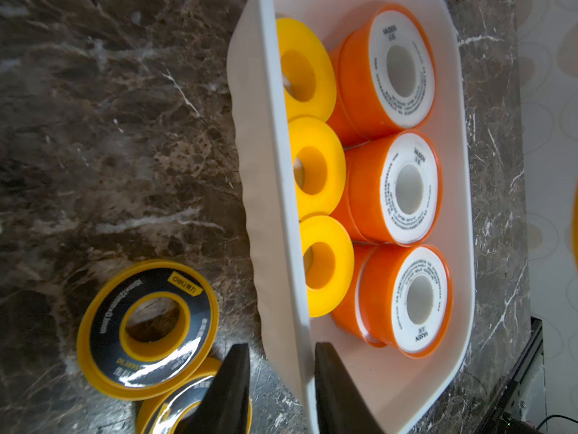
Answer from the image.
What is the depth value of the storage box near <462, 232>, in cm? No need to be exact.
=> The depth is 19 centimetres.
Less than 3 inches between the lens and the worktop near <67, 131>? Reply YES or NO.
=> NO
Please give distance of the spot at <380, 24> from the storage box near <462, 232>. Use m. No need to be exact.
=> About 0.15 metres.
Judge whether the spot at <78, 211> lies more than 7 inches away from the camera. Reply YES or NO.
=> NO
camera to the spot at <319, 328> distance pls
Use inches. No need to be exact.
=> Looks like 7 inches.
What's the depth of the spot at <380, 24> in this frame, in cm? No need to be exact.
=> The camera is 15 centimetres from the spot at <380, 24>.
